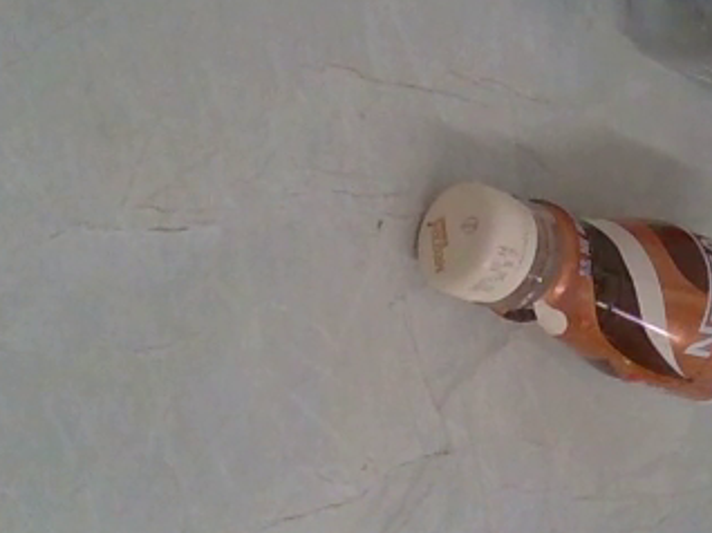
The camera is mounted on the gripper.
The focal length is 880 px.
If the photo were rotated a quarter turn counterclockwise, would the white cap at (x=480, y=229) end up nearer the bottom or top?
Answer:
top
If fog creeps into the image from the bottom edge, which of the brown bottle at (x=672, y=312) or the white cap at (x=480, y=229) is swallowed first?
Answer:
the brown bottle
Moving sideways at a steady speed, the brown bottle at (x=672, y=312) would exit the picture quickest by heading which way, left or right?
Answer:
right
If you widened the canvas to add room next to the brown bottle at (x=672, y=312) on the side away from the white cap at (x=480, y=229), which edge would you extend, left or right?
Answer:
right
In a top-to-bottom list of what's in the photo, would the brown bottle at (x=672, y=312) be placed ahead of the white cap at (x=480, y=229)?
Answer:
no
